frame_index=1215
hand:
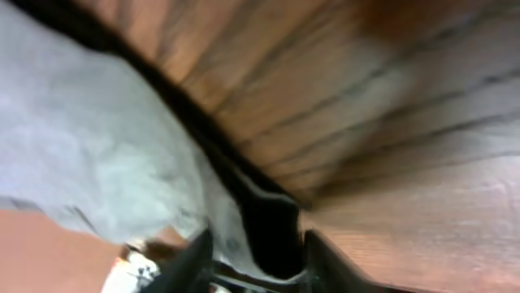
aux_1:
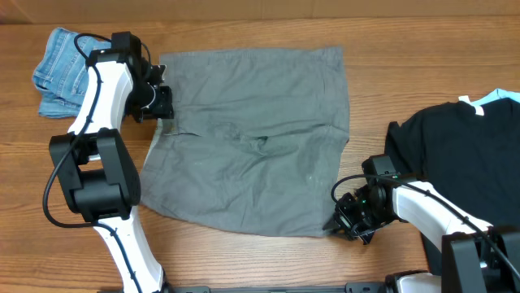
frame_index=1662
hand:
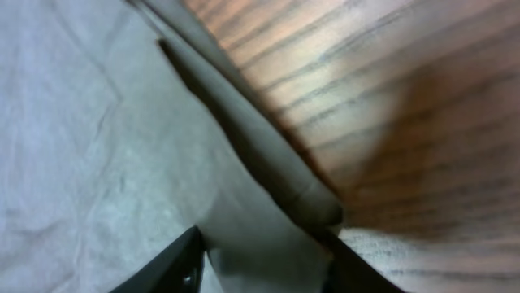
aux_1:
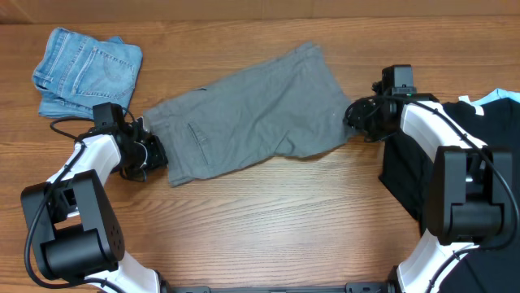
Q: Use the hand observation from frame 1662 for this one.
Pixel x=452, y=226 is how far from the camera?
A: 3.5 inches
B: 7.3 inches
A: A
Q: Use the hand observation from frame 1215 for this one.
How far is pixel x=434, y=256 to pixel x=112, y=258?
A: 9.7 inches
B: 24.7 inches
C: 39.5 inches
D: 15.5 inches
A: C
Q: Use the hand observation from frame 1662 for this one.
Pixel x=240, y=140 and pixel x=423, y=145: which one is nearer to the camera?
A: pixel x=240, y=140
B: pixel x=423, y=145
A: B
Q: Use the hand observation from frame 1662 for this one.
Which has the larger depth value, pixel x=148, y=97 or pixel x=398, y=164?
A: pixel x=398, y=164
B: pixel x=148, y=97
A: B
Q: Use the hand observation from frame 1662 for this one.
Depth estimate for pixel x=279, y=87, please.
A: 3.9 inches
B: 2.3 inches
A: A
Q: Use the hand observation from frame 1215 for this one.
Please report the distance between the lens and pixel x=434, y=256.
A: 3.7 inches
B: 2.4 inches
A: A
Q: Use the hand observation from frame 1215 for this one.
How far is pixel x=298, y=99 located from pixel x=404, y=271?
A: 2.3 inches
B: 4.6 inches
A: B
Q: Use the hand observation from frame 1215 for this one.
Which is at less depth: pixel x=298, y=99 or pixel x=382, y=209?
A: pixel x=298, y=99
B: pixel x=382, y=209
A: A
